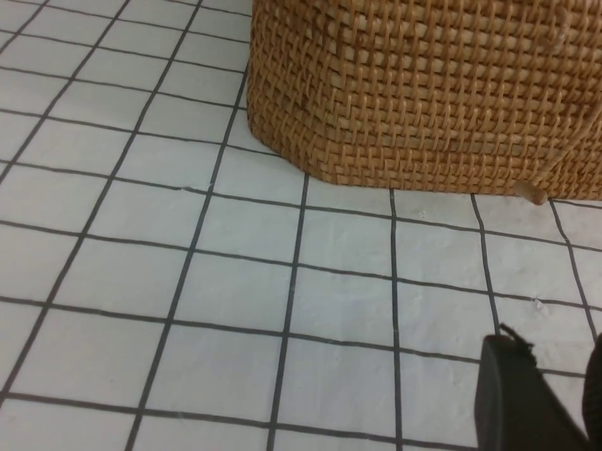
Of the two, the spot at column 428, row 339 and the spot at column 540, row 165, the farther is the spot at column 540, row 165.
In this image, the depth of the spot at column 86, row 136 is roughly 0.31 metres.
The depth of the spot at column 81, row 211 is 0.27 metres.
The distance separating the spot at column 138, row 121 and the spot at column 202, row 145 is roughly 0.04 metres.
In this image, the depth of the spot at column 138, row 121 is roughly 0.33 metres.
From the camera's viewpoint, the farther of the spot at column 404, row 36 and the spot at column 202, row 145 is the spot at column 202, row 145.
